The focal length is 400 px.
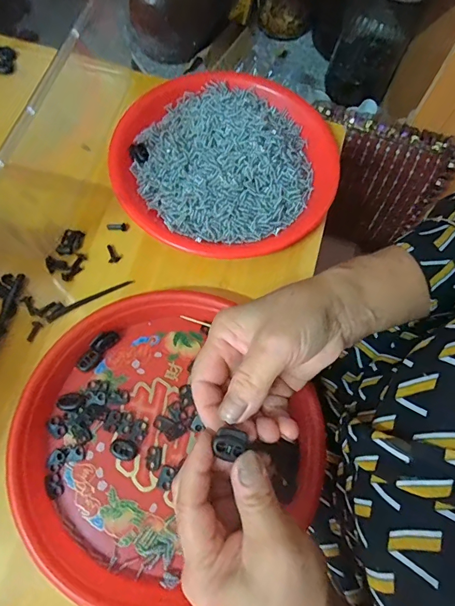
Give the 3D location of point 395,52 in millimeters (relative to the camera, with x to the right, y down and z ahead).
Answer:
(364, -544, 867)

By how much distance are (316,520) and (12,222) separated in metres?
0.39

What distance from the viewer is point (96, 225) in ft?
1.30

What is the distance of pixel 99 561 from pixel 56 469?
76mm

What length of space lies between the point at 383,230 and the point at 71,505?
2.828 feet

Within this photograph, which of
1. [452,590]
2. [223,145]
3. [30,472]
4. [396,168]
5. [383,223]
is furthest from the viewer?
[383,223]

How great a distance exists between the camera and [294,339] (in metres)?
0.23

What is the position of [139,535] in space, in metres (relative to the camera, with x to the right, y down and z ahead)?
(-0.067, 0.178, 0.306)

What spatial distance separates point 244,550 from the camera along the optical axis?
0.21m

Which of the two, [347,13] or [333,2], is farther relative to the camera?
[333,2]

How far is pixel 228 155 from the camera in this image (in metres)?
0.41

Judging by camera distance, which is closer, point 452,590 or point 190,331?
point 452,590

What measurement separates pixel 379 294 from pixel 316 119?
0.25 meters

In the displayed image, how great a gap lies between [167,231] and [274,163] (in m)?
0.13

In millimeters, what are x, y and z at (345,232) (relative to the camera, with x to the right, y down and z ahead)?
(292, -174, 986)

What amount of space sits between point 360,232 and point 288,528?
87.4cm

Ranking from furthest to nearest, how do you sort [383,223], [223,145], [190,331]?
[383,223]
[223,145]
[190,331]

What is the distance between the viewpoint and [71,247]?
1.262 ft

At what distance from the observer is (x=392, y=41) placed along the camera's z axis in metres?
0.85

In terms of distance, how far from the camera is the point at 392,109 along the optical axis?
1.03 meters

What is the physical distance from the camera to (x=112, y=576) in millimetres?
291

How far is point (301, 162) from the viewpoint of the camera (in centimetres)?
42.5
